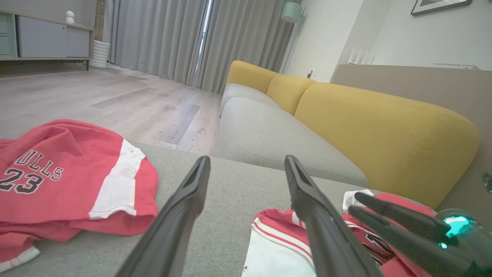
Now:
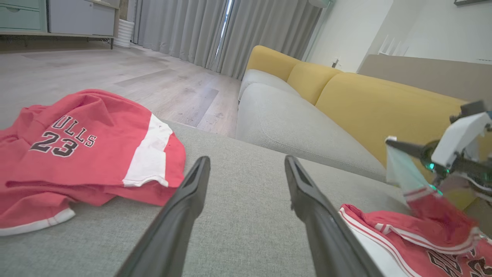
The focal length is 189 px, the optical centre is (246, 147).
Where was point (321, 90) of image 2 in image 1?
[299, 100]
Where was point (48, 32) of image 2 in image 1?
[19, 57]
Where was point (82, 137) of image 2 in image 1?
[47, 171]
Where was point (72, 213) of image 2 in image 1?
[36, 251]
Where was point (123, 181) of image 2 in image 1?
[90, 213]
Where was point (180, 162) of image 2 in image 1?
[151, 188]
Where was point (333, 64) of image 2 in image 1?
[308, 75]
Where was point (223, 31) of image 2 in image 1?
[201, 48]
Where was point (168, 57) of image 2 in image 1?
[147, 76]
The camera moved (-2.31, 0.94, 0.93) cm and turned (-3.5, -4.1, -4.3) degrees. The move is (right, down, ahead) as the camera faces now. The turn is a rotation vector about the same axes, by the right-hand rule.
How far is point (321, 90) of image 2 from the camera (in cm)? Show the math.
Match in image 1: (299, 100)
Lens distortion: small
With the camera's turn undone = (299, 100) rotated by (3.5, 4.1, 4.3) degrees = (319, 91)
Parallax in x = 319 − 321 = -2 px, too small to triangulate
Depth ≈ 162.6 cm
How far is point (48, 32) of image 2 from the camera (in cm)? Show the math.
Match in image 1: (19, 57)
Lens distortion: too large to triangulate
Depth ≈ 143.8 cm
